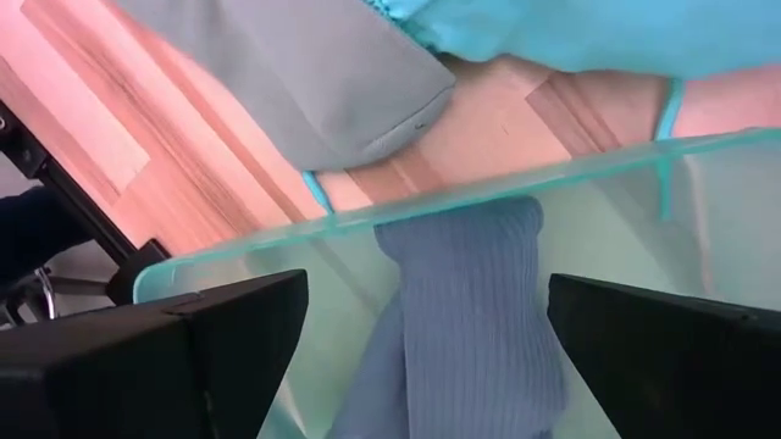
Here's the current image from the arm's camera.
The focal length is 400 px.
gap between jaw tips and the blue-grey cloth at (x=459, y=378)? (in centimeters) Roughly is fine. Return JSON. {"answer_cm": 10}
